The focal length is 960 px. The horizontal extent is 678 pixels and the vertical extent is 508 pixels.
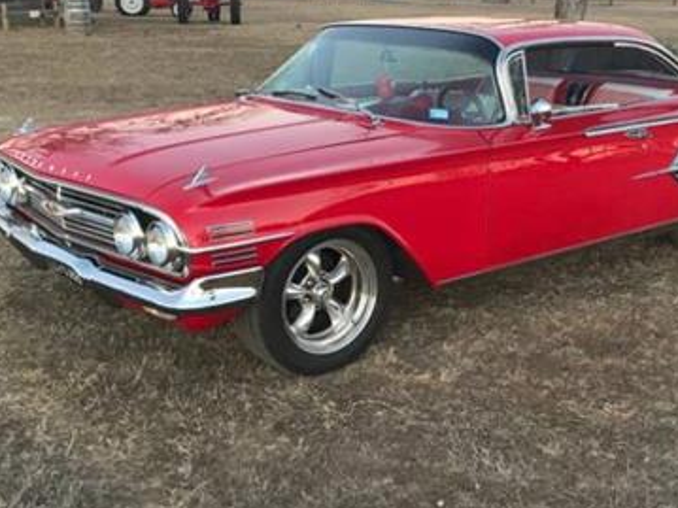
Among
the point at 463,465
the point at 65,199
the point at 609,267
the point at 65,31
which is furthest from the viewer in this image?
the point at 65,31

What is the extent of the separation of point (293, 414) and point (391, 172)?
0.99 metres

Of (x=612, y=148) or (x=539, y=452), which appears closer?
(x=539, y=452)

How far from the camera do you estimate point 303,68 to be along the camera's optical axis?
489 centimetres

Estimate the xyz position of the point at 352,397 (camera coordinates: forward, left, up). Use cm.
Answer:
(370, -5, -55)

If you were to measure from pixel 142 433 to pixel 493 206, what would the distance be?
1707mm

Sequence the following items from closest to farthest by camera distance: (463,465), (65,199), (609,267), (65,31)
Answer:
(463,465) < (65,199) < (609,267) < (65,31)

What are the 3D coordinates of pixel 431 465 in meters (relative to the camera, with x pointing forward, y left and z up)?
(3.23, -0.31, -0.71)

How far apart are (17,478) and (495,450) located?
1.57m

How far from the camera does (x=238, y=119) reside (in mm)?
4311

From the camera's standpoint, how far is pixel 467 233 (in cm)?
403

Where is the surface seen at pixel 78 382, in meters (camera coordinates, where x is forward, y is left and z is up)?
(3.82, 1.00, -0.49)

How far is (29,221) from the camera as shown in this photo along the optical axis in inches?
164

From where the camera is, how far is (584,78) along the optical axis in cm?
498

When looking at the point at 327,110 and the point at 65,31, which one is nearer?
the point at 327,110

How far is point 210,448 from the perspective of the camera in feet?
11.0

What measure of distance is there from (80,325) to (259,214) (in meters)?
1.35

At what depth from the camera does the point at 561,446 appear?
3.32 meters

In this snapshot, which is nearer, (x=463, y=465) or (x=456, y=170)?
(x=463, y=465)

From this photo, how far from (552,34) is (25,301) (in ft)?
9.29

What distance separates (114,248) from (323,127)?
1.03 meters

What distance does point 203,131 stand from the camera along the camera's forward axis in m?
4.10

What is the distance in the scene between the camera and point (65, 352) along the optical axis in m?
4.10
